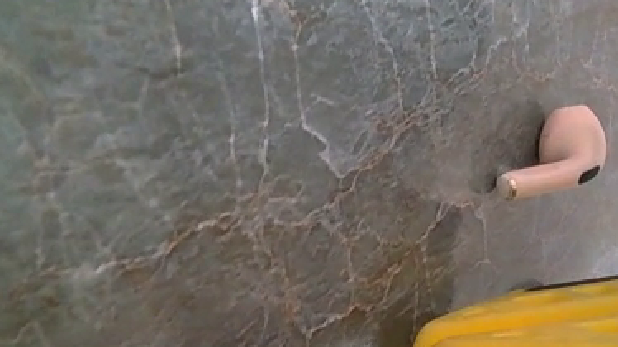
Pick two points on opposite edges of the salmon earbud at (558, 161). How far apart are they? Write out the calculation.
True size ≈ 1.4 cm
Opposite edges: (537, 144), (585, 183)
Size in the image = √((585 - 537)² + (183 - 144)²) = 62 px
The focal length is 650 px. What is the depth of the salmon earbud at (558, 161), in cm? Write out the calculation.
Distance = focal length × true size / size in the image = 650 × 1.4 / 62 = 14.7 cm
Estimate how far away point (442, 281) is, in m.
0.130
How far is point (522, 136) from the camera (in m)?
0.142
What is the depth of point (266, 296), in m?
0.093
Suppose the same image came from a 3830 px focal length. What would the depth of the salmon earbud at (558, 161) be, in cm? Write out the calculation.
Distance = focal length × true size / size in the image = 3830 × 1.4 / 62 = 86.5 cm
